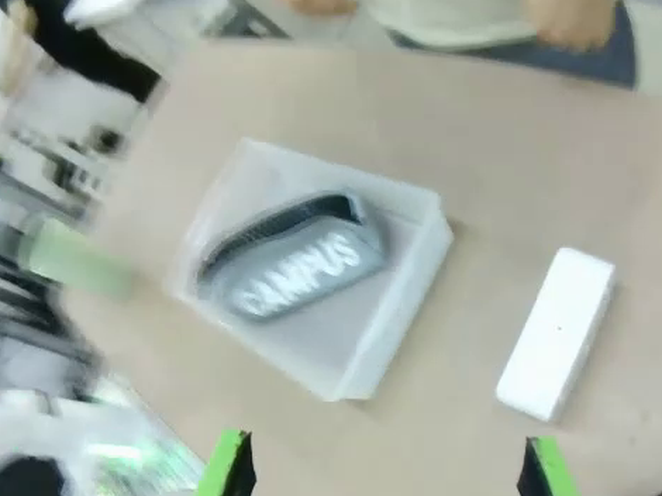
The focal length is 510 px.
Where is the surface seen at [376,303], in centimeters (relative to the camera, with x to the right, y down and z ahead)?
(4.8, 5.9, 53.7)

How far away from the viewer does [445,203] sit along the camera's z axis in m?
0.540

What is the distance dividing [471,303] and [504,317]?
3.8 cm

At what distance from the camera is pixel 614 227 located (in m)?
0.427

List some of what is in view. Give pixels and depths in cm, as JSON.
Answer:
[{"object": "basket", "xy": [365, 348], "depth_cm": 45.1}]

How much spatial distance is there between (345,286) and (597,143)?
1.031 ft

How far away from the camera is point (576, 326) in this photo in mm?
350

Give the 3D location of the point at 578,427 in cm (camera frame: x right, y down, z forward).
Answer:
(20.9, 15.0, 37.8)

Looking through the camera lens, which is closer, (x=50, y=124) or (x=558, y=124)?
(x=558, y=124)

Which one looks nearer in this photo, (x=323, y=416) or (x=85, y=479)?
(x=323, y=416)

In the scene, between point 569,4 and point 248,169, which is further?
point 248,169

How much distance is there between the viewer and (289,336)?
0.585 metres

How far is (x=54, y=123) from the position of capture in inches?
131.23

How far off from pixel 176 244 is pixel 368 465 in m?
0.466

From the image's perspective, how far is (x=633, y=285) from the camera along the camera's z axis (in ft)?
1.303

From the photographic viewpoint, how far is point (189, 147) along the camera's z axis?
0.862 metres

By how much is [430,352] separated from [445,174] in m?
0.200

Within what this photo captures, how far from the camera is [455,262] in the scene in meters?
0.505
